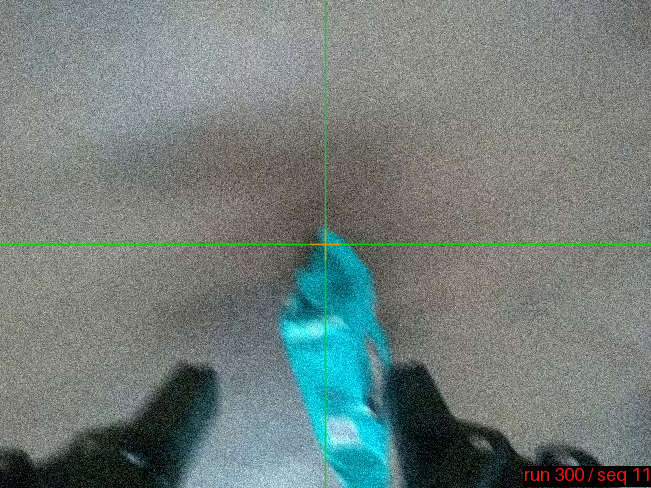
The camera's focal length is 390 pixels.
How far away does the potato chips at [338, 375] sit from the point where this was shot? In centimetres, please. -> Somewhere near 16.9 cm.
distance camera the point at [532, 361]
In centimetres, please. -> The camera is 25.1 cm from the point at [532, 361].
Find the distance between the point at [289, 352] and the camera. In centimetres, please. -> Its depth is about 17.0 cm.
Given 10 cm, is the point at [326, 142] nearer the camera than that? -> No.
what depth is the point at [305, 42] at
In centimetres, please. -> 16.8 cm from the camera.
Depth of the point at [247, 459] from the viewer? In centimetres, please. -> It's about 22.9 cm away.
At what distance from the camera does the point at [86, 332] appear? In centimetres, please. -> I'd say 18.6 cm.
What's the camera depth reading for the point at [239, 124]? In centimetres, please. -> Around 17.2 cm.
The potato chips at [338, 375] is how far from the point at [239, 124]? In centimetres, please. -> Roughly 11.7 cm in a straight line.
